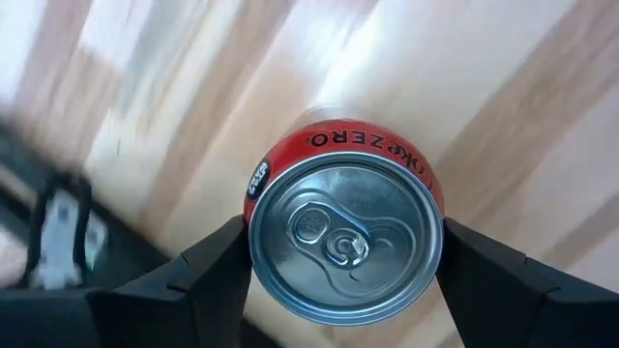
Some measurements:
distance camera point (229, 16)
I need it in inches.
8.3 in

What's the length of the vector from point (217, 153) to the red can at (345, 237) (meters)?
0.176 m

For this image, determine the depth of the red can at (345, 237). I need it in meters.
0.087 m

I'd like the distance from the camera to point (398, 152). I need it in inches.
3.3 in

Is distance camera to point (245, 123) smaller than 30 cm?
yes

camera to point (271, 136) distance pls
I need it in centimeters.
22.5 cm

